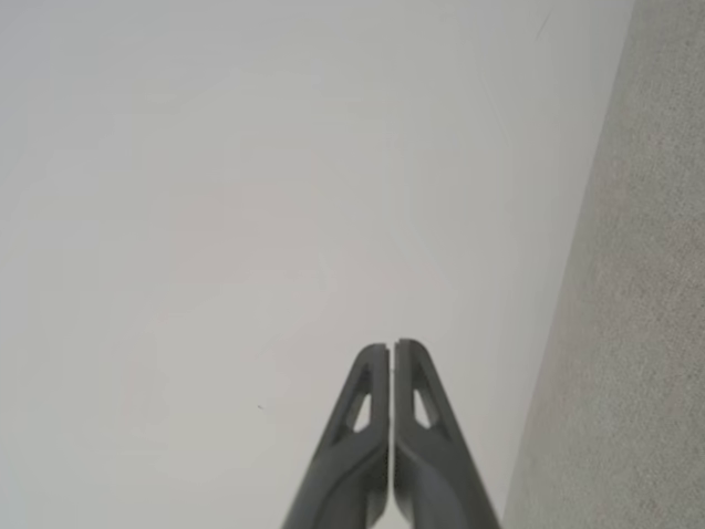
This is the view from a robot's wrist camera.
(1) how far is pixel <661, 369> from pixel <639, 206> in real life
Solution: ~3.6 in
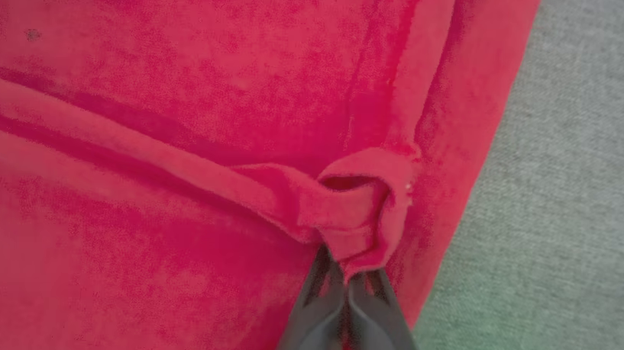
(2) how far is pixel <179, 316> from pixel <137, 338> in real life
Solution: ~0.6 in
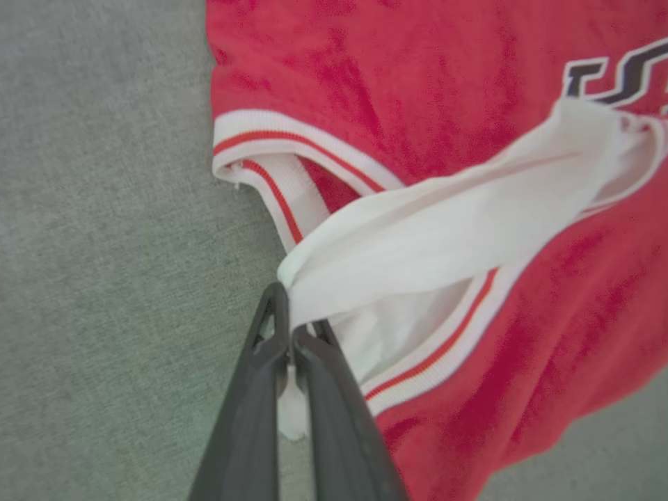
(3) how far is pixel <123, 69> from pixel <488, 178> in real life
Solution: ~5.9 in
